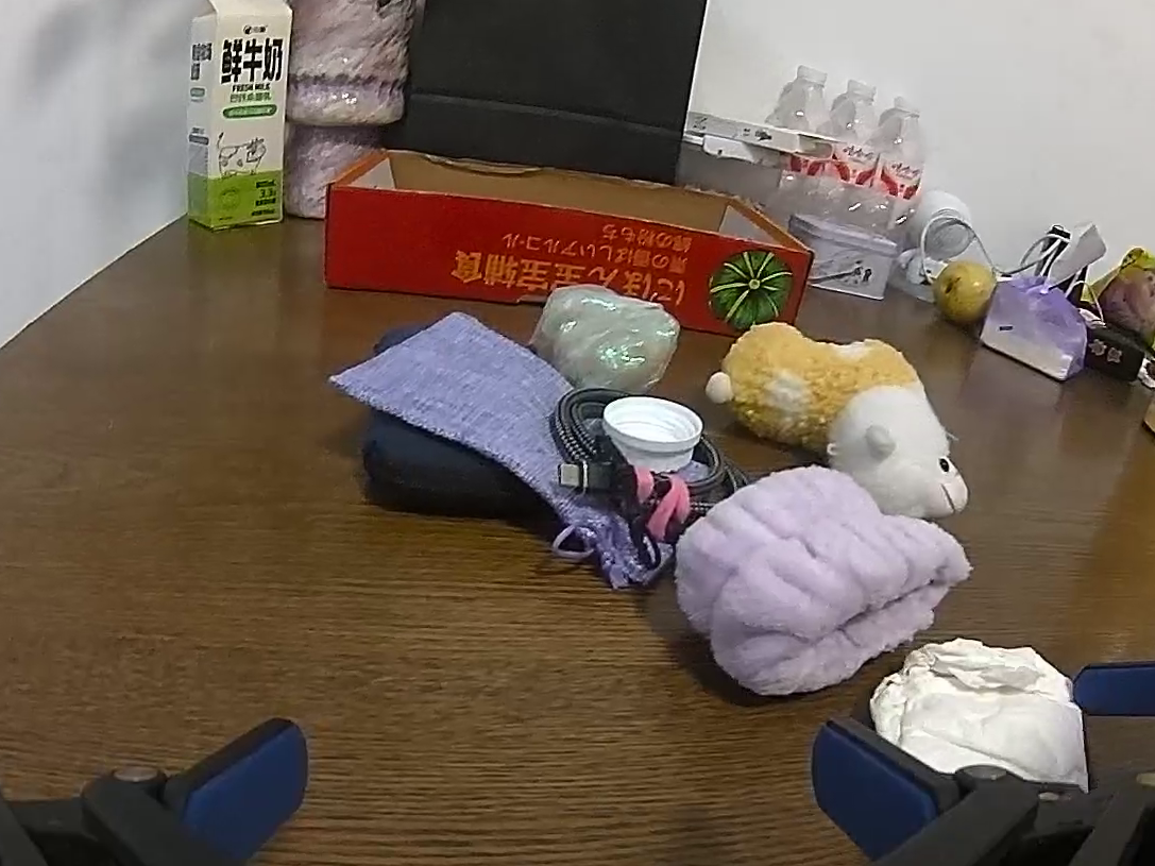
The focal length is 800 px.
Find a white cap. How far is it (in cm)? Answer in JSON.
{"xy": [650, 434], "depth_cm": 31.5}
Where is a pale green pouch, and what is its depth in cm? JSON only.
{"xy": [608, 338], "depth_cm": 35.6}
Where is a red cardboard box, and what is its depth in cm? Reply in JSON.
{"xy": [565, 258], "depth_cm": 49.8}
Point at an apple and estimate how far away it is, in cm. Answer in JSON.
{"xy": [964, 290], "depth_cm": 71.5}
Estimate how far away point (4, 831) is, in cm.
6.9
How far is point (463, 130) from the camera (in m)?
0.66
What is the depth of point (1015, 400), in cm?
55.8
